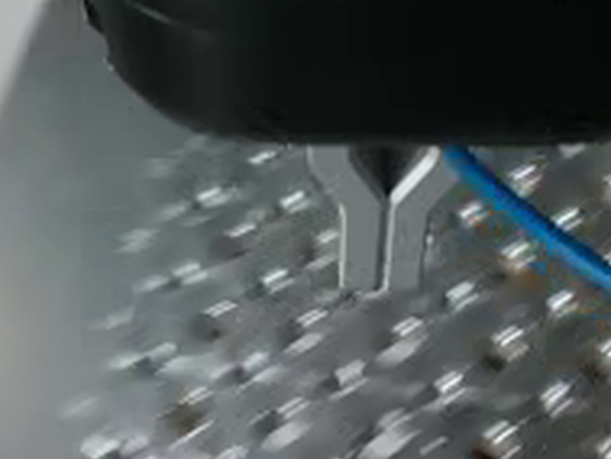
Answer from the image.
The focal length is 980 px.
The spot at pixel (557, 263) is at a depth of 0.206 m.
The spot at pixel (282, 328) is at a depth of 0.207 m.
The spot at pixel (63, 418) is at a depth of 0.203 m.
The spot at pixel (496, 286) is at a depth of 0.205 m.
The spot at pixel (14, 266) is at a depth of 0.227 m.
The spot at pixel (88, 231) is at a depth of 0.229 m.
